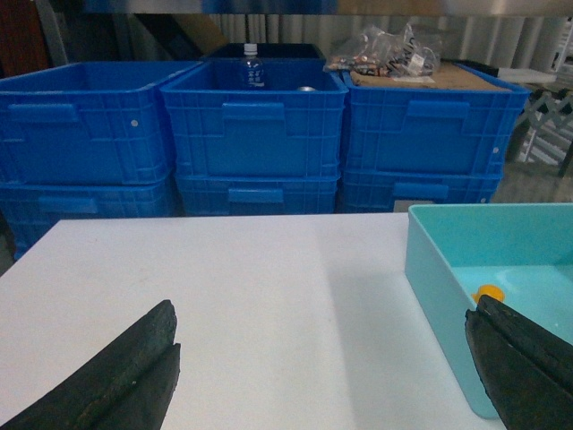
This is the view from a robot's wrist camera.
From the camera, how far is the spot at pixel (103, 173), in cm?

about 62.1 centimetres

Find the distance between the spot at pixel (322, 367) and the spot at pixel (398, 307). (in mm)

about 134 millimetres

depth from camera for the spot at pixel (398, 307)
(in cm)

about 45.1 centimetres

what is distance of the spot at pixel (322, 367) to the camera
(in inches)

about 14.7 inches

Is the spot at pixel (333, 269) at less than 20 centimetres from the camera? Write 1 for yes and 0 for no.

0

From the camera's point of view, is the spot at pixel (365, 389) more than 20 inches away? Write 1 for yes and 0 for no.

0

